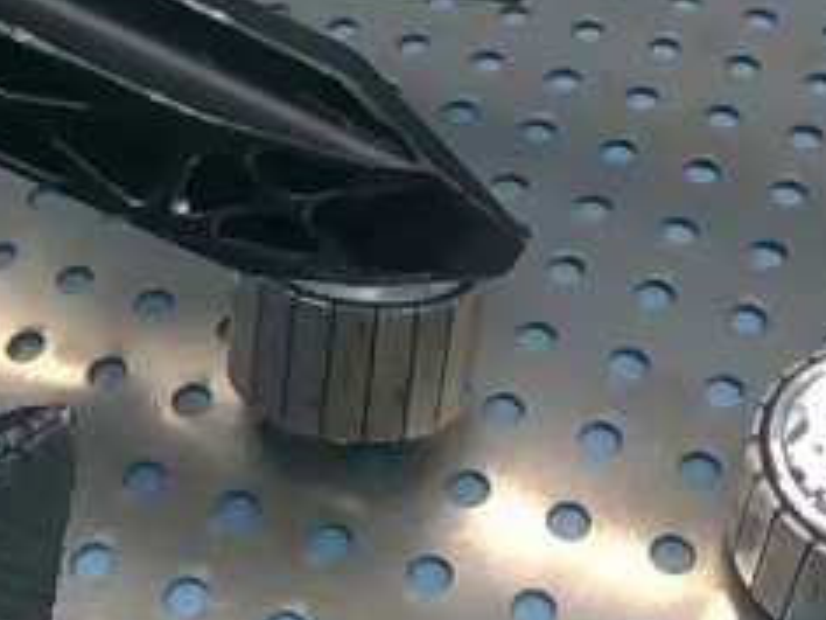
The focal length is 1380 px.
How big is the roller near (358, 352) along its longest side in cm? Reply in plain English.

Based on the photo, the length of the roller near (358, 352) is estimated at 3.5 centimetres.

